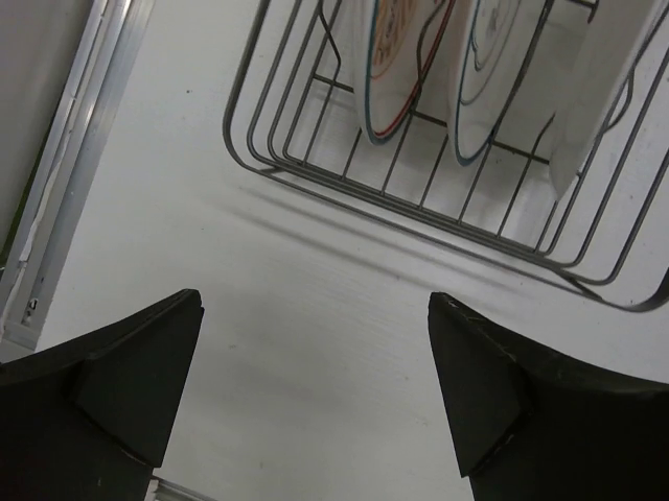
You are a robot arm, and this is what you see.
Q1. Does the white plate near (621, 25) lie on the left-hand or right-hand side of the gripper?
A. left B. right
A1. B

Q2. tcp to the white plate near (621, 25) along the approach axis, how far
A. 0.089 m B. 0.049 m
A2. A

